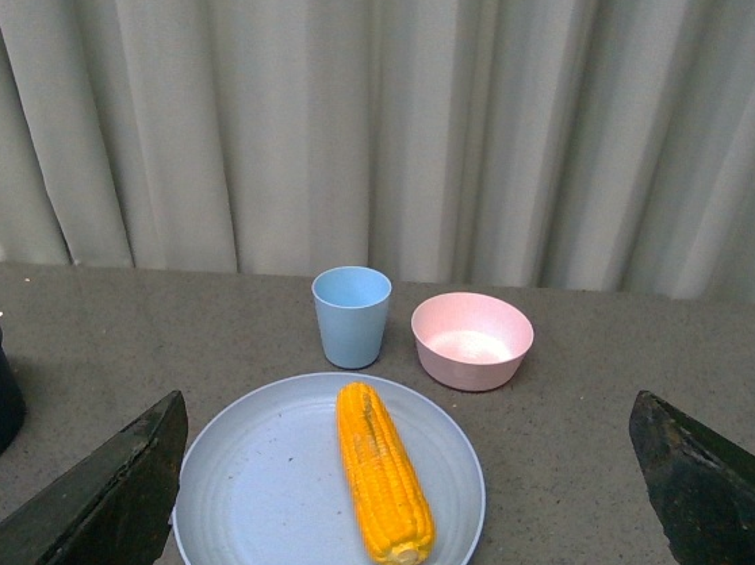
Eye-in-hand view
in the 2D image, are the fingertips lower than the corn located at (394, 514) no
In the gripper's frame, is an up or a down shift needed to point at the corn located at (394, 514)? down
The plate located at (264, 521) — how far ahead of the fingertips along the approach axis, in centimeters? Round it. 18 centimeters
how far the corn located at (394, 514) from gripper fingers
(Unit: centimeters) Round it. 28 centimeters
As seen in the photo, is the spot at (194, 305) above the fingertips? yes
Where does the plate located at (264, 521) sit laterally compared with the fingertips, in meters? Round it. 0.07 meters to the left
